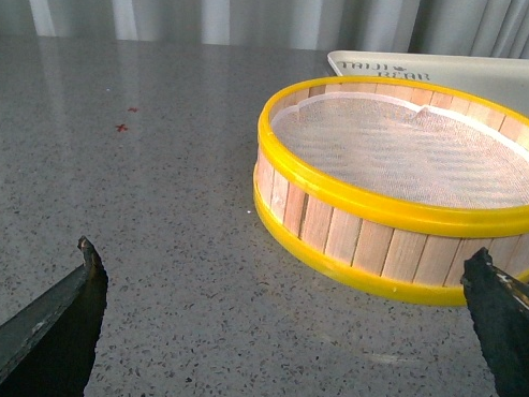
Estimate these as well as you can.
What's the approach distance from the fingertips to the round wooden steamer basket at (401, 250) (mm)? Roughly 111 millimeters.
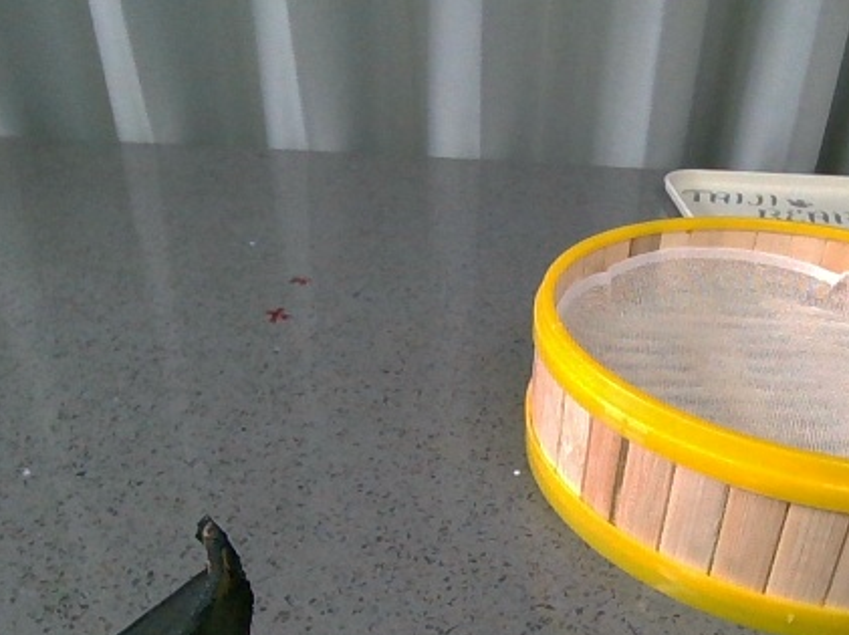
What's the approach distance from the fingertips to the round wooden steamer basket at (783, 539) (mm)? Roughly 113 millimeters.
